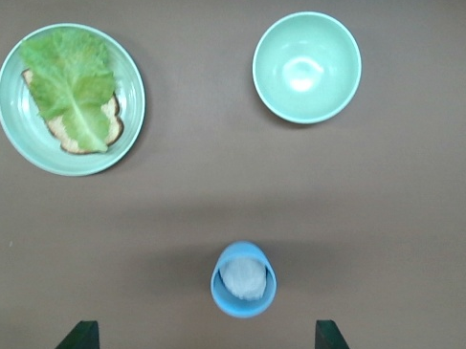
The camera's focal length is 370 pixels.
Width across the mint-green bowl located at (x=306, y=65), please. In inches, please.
5.3 inches.
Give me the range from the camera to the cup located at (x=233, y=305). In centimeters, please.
47.3 centimeters.
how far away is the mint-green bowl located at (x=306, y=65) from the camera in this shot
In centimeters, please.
49.9 centimeters.
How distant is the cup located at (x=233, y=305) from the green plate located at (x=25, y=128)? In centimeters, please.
37.4 centimeters.
